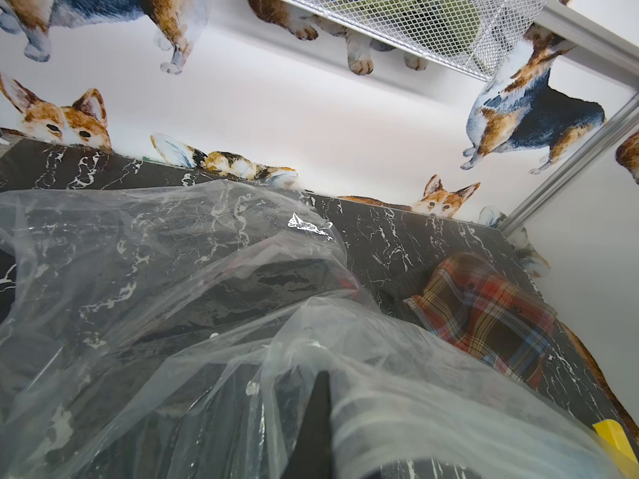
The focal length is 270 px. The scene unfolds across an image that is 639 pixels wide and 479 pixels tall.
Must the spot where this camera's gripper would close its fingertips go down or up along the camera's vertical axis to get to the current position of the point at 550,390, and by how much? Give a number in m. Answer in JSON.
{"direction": "down", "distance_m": 0.207}

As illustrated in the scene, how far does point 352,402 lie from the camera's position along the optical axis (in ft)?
0.40

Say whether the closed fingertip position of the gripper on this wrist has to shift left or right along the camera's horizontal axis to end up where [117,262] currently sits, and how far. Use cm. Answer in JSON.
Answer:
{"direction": "left", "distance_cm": 29.6}

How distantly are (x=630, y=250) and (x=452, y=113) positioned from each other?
452mm

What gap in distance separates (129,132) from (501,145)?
77.7 centimetres

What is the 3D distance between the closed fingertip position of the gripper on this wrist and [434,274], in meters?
0.45

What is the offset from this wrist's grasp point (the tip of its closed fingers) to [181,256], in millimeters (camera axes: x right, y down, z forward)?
(-220, -24, 339)

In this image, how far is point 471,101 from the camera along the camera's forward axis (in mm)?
513

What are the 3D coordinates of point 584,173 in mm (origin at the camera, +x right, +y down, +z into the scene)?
(636, -148, 611)

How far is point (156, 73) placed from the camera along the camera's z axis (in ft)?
1.49

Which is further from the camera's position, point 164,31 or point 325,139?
point 325,139

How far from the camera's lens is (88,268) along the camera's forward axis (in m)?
0.39

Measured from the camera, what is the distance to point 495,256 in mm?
671

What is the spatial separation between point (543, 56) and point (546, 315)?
42.9cm

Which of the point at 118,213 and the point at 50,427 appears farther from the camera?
the point at 118,213

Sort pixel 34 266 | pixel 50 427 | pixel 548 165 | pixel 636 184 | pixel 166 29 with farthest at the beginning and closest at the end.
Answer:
pixel 548 165
pixel 636 184
pixel 166 29
pixel 34 266
pixel 50 427

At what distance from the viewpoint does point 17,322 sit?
0.33 m

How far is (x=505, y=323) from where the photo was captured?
1.295 feet

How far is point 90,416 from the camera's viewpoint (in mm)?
297

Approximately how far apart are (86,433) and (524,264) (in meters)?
0.93

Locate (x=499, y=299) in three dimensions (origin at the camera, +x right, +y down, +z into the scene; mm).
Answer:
(292, 91, 422)

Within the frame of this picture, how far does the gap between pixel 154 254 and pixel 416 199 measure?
582 mm

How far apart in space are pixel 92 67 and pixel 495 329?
2.429 ft

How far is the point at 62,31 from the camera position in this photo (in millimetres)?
408

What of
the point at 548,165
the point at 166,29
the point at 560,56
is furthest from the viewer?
the point at 548,165

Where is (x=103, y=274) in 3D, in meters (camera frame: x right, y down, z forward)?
(-0.298, 0.045, 0.388)

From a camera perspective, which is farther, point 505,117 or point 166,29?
point 505,117
